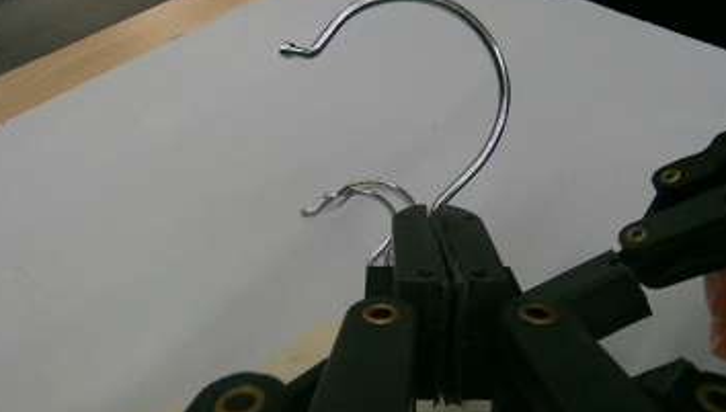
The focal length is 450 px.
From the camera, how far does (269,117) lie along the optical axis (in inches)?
11.88

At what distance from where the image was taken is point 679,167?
126mm

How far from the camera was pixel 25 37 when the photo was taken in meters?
1.519

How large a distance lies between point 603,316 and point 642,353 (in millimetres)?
121

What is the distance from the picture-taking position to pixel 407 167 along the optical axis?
10.57 inches

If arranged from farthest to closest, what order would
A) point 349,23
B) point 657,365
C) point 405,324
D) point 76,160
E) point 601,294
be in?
point 349,23, point 76,160, point 657,365, point 601,294, point 405,324

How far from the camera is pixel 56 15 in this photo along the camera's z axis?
5.230 feet

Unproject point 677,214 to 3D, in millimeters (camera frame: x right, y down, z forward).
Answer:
(86, 2, 116)

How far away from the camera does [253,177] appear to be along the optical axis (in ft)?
0.885

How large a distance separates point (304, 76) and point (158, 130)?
10.5cm

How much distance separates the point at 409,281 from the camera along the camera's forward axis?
7.6 centimetres

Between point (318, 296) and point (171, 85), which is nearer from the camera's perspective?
point (318, 296)

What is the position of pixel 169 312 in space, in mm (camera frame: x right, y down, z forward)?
(-93, 52, 219)

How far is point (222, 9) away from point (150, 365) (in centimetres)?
34.2

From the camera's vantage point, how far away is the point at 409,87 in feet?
1.030

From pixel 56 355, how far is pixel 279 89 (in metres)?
0.204

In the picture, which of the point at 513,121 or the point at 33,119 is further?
the point at 33,119

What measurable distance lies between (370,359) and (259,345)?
0.524 ft

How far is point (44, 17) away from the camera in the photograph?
159.1cm

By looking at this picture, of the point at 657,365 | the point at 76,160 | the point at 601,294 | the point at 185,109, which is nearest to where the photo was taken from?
the point at 601,294

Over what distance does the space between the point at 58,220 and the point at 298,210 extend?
13.5cm

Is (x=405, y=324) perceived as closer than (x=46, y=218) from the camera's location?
Yes

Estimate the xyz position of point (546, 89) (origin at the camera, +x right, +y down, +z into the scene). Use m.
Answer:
(0.128, -0.082, 0.305)
